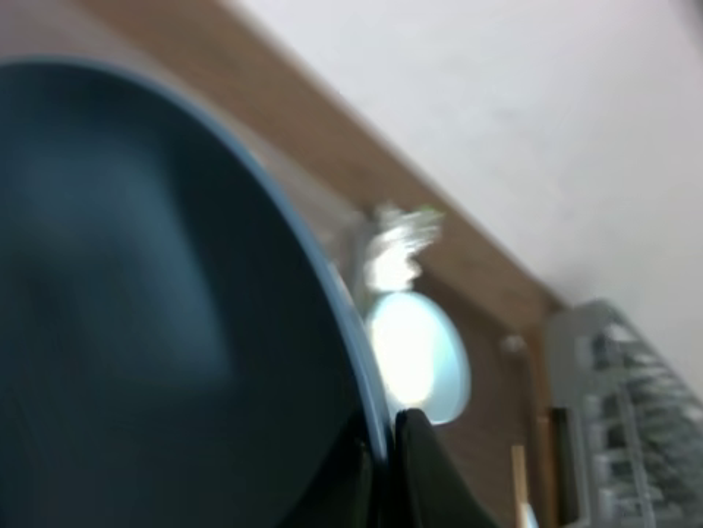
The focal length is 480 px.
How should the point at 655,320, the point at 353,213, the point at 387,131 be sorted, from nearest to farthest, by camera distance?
the point at 353,213 → the point at 387,131 → the point at 655,320

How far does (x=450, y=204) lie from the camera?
0.70 metres

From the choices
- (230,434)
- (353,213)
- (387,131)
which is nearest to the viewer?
(230,434)

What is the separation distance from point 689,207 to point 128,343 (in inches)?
29.18

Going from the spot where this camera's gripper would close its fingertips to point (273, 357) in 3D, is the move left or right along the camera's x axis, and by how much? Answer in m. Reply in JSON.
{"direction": "left", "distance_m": 0.028}

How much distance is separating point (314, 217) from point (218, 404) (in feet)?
1.16

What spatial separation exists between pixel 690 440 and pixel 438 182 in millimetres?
664

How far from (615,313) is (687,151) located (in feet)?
0.83

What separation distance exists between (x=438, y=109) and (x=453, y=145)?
5.8cm

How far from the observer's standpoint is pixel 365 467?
0.227 ft

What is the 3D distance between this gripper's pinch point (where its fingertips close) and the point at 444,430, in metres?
0.40

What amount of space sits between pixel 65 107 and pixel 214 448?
101mm

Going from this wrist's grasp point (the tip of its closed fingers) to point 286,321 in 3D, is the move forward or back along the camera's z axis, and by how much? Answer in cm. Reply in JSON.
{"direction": "forward", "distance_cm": 3.4}

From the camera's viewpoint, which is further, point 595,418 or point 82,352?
point 595,418

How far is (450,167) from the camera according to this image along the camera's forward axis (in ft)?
2.17

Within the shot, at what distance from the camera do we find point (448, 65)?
55.7cm

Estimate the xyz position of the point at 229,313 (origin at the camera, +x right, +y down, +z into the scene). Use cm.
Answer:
(-3.5, 1.4, 14.0)

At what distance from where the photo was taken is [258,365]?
5.33 inches

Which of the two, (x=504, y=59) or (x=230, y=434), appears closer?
(x=230, y=434)

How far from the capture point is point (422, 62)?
562mm

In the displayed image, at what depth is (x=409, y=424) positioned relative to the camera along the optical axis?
8.2 centimetres

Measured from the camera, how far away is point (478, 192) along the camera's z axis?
2.241 feet

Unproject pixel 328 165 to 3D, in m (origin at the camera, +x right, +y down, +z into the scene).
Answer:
(-0.024, -0.111, 0.539)

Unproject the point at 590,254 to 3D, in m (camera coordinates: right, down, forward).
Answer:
(0.383, -0.015, 0.730)

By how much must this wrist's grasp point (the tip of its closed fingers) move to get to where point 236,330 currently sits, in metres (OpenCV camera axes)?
(-0.040, -0.015, 0.044)

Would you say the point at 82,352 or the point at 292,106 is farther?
the point at 292,106

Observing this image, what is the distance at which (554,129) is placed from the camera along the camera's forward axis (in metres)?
0.59
